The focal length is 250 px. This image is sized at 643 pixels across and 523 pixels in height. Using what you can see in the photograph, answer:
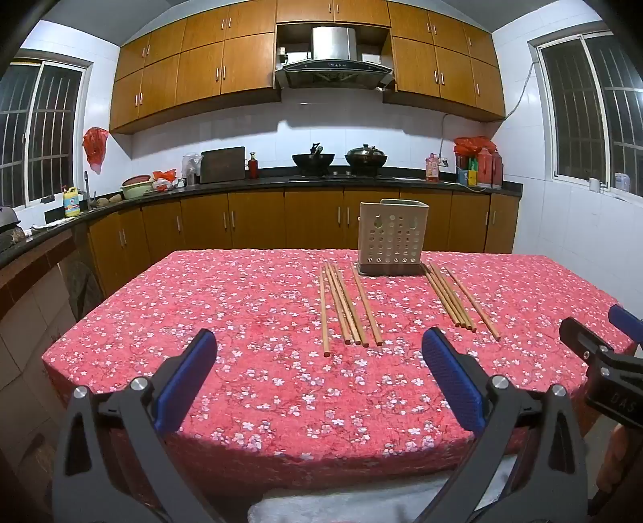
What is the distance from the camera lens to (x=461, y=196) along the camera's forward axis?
60.68 inches

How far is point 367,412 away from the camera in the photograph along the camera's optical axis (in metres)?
0.19

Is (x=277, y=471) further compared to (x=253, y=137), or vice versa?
(x=253, y=137)

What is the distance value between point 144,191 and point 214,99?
100.3cm

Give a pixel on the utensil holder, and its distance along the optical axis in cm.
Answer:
[392,237], 45.5 cm

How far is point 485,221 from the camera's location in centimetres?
160.6

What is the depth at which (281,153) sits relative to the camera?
1937mm

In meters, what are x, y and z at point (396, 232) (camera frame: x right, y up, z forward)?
(0.142, 0.057, 0.450)

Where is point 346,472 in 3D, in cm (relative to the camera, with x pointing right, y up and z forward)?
(2.1, -17.1, 14.6)

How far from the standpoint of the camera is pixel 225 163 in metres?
1.89

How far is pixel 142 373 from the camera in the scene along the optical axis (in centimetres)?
21.1

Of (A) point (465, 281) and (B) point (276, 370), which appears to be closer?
(B) point (276, 370)

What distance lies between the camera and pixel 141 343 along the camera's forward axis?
0.26 meters

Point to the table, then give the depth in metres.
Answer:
[241,306], 0.371 metres

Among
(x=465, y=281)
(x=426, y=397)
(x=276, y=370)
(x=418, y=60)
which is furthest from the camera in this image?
(x=418, y=60)

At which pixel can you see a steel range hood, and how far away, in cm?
(332, 60), 128.8 cm

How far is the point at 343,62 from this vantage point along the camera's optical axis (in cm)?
130.2

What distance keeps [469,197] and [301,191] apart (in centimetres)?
122.4

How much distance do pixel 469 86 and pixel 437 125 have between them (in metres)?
0.53

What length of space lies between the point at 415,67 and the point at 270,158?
1443 millimetres
